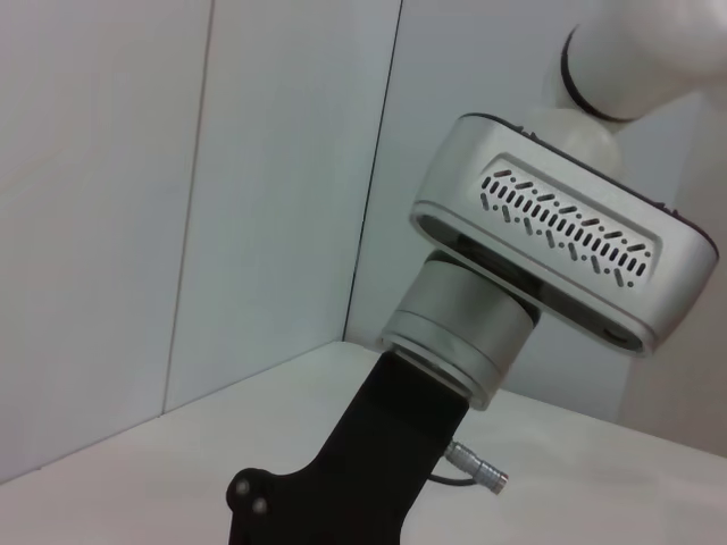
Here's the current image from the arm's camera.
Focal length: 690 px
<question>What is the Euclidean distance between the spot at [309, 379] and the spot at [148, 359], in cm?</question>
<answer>Roughly 25.3 centimeters</answer>
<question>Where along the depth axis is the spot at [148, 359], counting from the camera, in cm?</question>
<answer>Roughly 62.2 centimeters</answer>
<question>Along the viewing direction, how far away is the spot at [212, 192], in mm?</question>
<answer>Roughly 646 millimeters</answer>
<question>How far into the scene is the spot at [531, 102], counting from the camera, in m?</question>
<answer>Roughly 0.898 meters</answer>
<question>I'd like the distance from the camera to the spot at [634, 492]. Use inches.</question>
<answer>Roughly 27.0 inches</answer>
